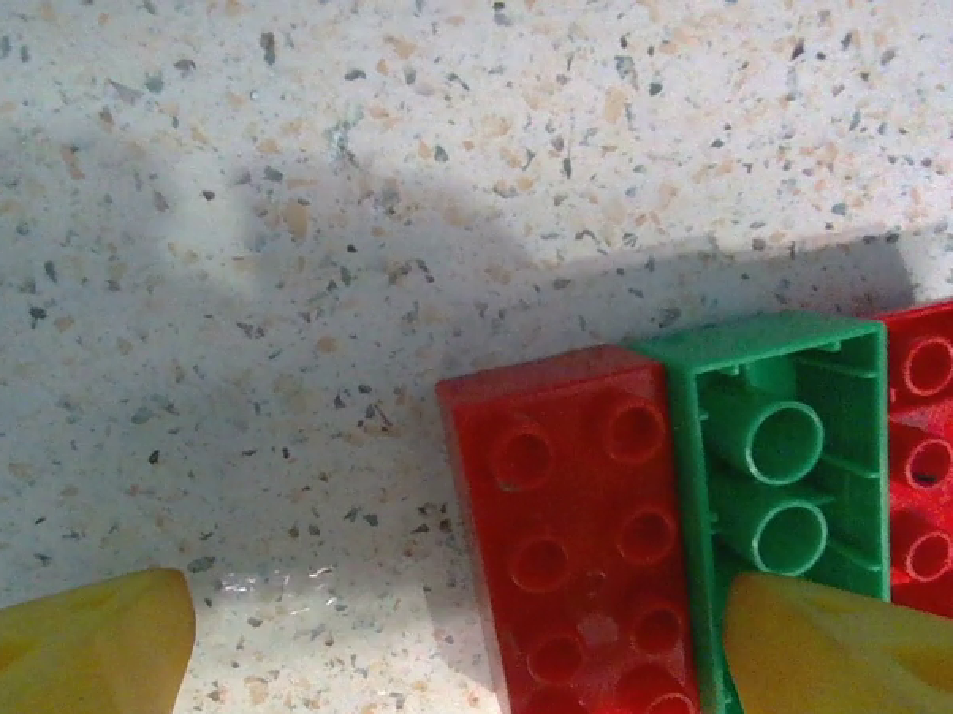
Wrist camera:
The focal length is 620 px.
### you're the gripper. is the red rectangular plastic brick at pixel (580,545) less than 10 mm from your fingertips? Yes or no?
No

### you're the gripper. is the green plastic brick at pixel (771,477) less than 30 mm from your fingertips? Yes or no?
No

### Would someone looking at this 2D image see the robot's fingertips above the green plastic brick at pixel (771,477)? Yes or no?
No

